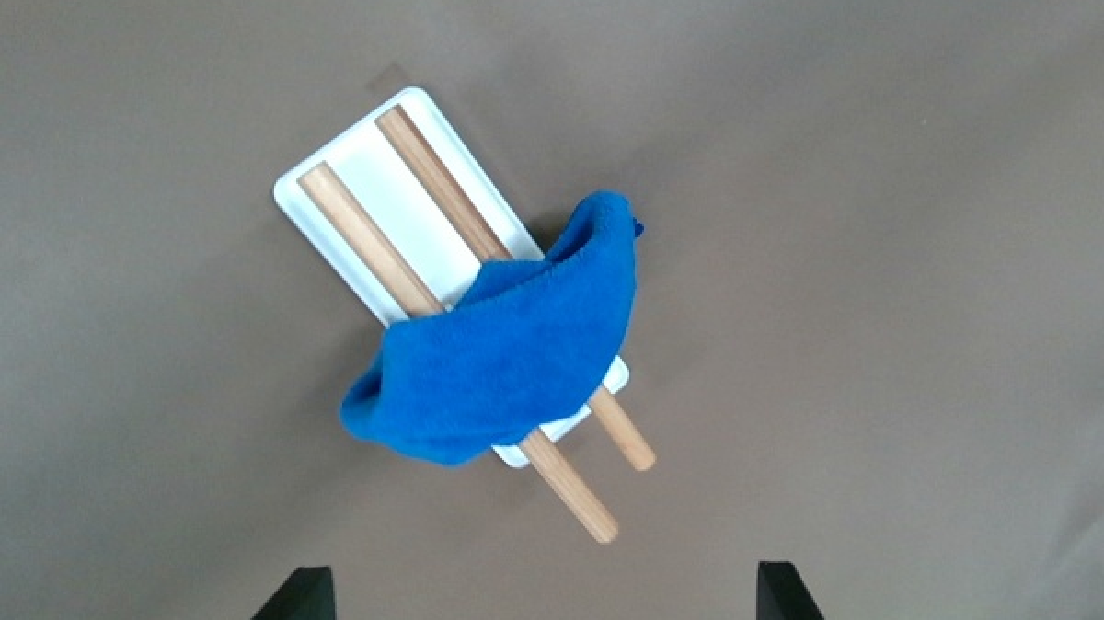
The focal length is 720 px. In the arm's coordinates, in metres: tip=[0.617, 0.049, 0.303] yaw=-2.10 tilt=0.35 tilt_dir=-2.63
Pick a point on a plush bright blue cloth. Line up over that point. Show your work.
Plush bright blue cloth: pixel (464, 381)
Spot straight below the gripper: (463, 369)
Error right in the image ≈ 0.001 m
Error up in the image ≈ -0.005 m
Image right, in the arm's axes = (cos(yaw), sin(yaw)) = (cos(-2.10), sin(-2.10)) = (-0.505, -0.863)
Image up, in the arm's axes = (-sin(yaw), cos(yaw)) = (0.863, -0.505)
Move = error right × image right + error up × image up = 0.001 × (-0.505, -0.863) + (-0.005) × (0.863, -0.505) = (-0.005, 0.002) m
Target = tip + move = (0.617, 0.049) + (-0.005, 0.002) = (0.612, 0.051) m
Length of the move = √((-0.005)² + 0.002²) = 0.005 m
Lined up before moving (within 0.02 m)? 0.005 < 0.02, so yes
